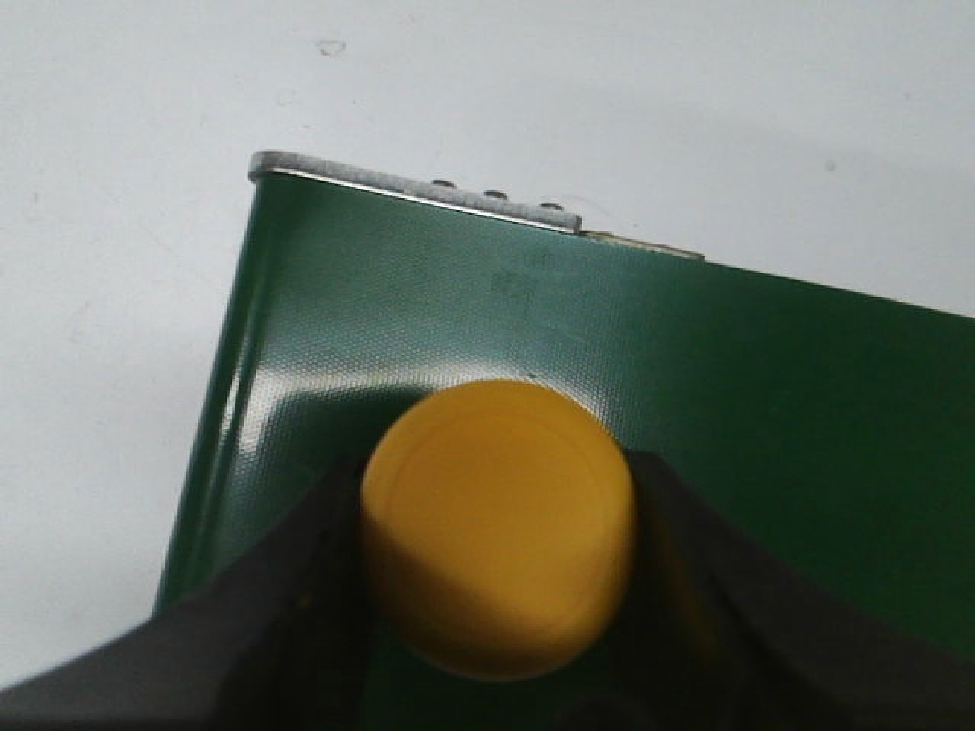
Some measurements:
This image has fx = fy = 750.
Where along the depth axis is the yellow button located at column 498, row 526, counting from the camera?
Looks like 10.4 cm.

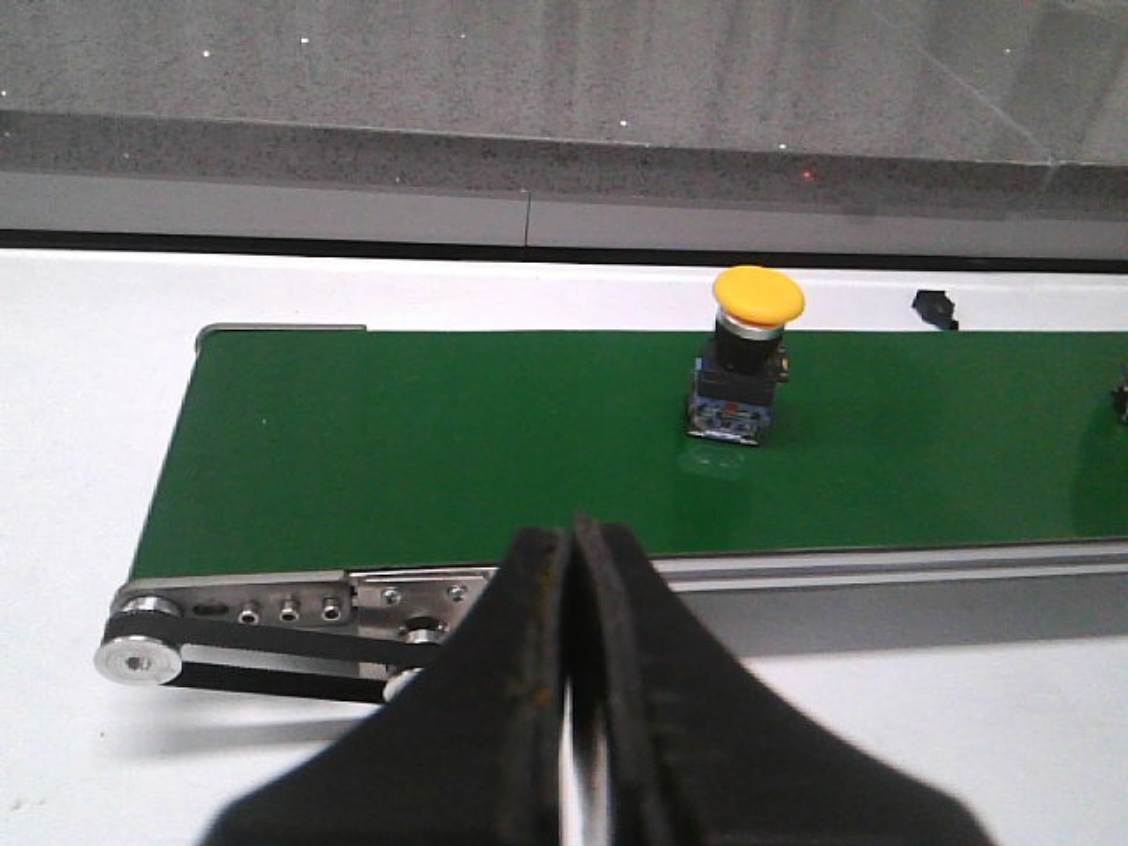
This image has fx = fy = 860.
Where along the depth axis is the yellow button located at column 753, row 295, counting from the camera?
Looks like 35.5 cm.

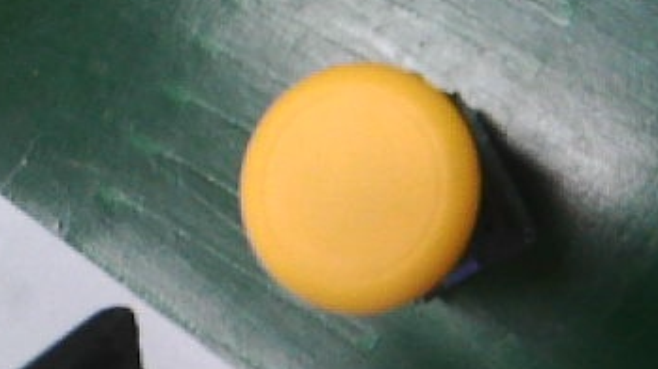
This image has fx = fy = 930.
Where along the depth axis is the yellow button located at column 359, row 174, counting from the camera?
Looks like 13.7 cm.

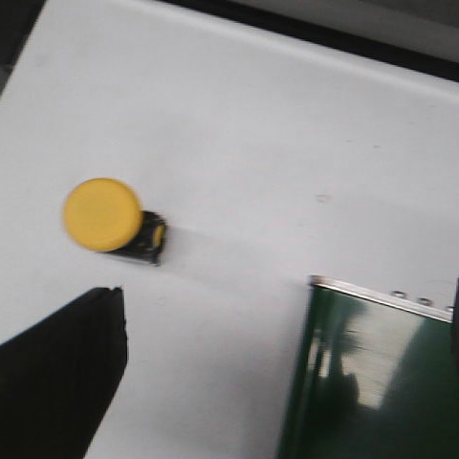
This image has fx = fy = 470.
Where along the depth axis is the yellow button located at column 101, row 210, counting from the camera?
Looks like 23.2 cm.

